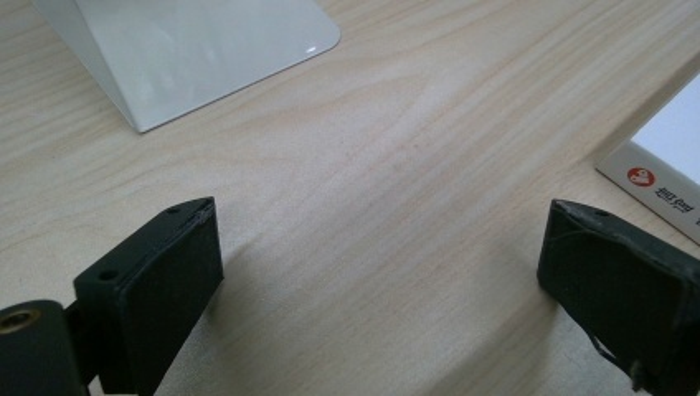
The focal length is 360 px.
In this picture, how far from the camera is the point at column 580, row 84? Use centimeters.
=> 13.1
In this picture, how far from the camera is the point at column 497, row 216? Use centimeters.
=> 10.8
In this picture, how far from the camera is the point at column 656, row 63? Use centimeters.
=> 13.5
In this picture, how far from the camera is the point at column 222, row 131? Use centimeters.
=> 12.3
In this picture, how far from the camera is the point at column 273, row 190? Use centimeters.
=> 11.2
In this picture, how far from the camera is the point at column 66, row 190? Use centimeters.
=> 11.3
